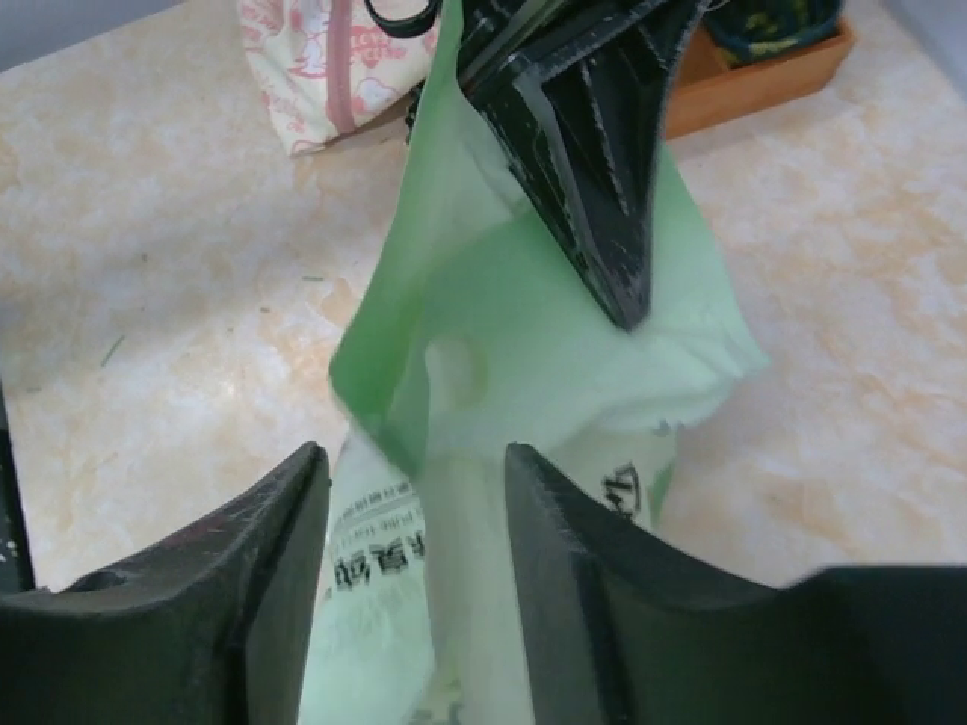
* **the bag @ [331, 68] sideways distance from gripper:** left 6.6 centimetres
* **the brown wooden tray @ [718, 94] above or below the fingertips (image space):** above
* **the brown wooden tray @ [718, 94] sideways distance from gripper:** right 19.3 centimetres
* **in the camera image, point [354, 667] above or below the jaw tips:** below
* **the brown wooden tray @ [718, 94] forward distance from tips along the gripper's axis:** 33.8 centimetres
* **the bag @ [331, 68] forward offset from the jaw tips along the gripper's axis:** 35.5 centimetres
